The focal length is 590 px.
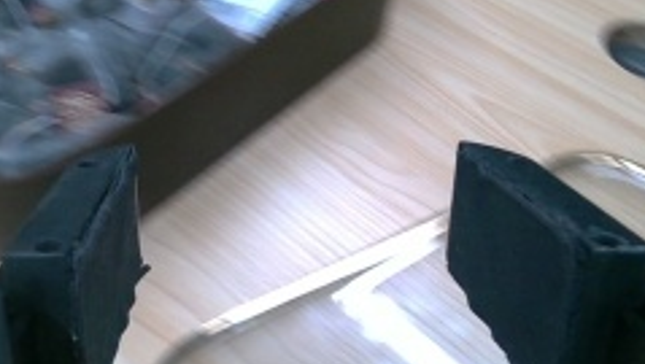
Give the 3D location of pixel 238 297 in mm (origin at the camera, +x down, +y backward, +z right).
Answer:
(45, -229, -33)

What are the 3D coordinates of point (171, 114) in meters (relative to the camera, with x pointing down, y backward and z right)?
(-0.024, -0.207, -0.055)

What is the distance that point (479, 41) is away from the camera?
1.084 ft

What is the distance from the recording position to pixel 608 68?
1.079 ft

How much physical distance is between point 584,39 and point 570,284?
30.2cm

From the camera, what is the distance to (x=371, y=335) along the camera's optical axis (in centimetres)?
22.8

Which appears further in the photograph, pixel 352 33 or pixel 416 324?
pixel 352 33

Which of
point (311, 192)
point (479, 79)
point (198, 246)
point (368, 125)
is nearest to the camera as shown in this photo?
point (198, 246)

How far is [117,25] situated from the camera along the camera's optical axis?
0.232 meters

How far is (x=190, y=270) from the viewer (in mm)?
232

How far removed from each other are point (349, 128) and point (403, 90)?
4.0cm

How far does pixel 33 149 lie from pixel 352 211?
0.433ft

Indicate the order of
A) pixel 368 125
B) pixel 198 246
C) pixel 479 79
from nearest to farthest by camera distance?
pixel 198 246 < pixel 368 125 < pixel 479 79

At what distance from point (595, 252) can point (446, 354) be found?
0.165 metres

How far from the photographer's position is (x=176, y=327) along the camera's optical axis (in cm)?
21.8

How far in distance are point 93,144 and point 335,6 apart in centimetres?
12.5

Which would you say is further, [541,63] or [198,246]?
[541,63]

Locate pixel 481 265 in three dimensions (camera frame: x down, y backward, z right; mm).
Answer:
(13, -97, 24)

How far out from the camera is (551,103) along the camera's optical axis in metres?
0.308

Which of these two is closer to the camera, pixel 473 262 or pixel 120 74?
pixel 473 262

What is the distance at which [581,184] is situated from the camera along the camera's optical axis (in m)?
0.282

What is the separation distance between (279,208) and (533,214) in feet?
0.579

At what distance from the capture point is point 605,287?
7.5 cm
